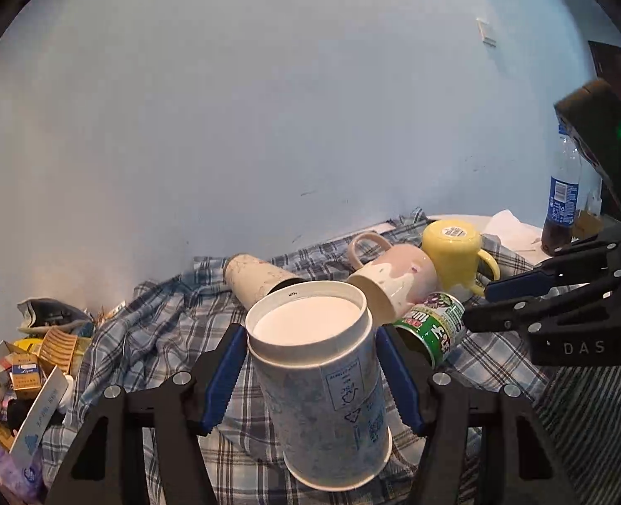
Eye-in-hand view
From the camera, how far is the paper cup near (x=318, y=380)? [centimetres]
Approx. 9.6 centimeters.
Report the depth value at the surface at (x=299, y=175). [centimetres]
Approx. 48.4 centimeters.
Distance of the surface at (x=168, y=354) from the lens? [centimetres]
Approx. 30.1 centimeters.
